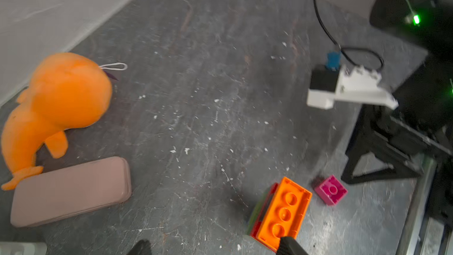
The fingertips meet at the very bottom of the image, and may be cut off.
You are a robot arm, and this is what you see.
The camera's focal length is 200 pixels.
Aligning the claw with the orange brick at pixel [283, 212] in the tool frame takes 7cm right and 6cm down.
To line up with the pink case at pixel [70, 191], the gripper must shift left.
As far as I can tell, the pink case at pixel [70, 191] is 30cm from the camera.
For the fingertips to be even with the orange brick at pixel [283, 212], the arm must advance 8cm.
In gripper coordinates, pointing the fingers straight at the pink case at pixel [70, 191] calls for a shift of 21cm left and 11cm down.
